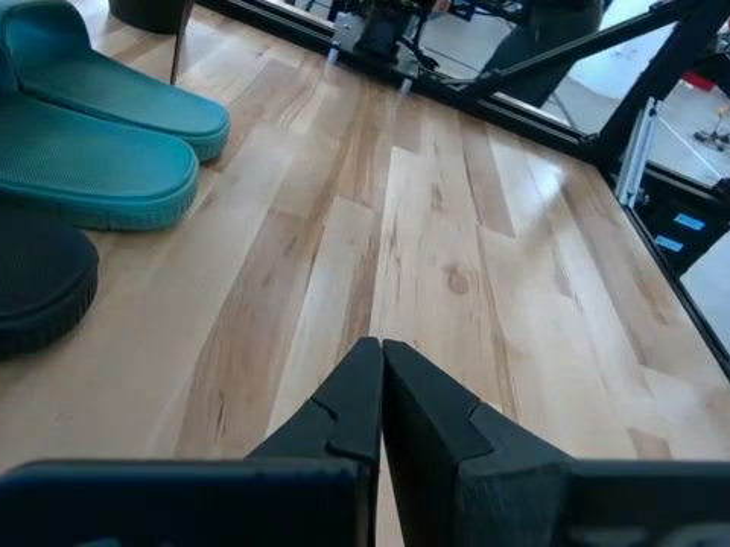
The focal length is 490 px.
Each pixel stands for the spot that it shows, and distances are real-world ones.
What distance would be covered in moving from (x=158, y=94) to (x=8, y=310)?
0.243 metres

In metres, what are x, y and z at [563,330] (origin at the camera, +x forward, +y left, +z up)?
(0.401, -0.159, -0.046)

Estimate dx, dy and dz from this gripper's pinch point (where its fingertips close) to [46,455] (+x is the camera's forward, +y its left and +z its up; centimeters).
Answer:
(8.6, 13.7, -5.5)

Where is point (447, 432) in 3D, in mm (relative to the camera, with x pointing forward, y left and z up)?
(65, -11, -21)

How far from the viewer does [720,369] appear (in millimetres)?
436

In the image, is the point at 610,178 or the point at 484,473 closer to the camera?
the point at 484,473

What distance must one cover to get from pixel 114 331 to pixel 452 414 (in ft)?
0.776

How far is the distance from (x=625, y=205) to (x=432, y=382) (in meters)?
0.686

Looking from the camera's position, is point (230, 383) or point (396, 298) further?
point (396, 298)

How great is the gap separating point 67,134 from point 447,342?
0.284 meters

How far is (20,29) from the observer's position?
34.3 centimetres

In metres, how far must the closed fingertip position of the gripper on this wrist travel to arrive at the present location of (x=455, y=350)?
0.240

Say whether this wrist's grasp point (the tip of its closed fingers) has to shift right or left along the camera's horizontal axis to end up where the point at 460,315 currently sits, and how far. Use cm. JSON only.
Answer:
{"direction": "right", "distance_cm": 6.5}

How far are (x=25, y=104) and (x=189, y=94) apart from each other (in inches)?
4.96

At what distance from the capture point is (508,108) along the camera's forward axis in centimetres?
75.6

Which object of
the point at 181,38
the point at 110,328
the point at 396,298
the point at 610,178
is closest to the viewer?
the point at 110,328

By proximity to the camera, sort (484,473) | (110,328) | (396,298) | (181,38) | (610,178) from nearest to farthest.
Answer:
(484,473) < (110,328) < (396,298) < (181,38) < (610,178)

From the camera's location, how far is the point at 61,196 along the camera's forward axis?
0.263m

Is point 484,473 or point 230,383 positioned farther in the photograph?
point 230,383

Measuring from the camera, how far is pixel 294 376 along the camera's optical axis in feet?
0.912

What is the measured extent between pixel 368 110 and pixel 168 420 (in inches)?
18.18

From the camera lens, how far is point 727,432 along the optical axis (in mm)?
379

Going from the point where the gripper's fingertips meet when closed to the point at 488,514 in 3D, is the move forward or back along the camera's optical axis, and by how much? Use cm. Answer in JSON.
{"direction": "back", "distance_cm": 5.8}

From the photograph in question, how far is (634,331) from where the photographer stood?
43.5 cm

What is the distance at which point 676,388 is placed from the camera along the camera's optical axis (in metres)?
0.395

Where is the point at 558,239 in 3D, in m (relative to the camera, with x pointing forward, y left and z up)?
(0.515, -0.199, 0.035)

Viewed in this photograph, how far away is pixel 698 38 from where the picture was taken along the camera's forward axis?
0.656 metres
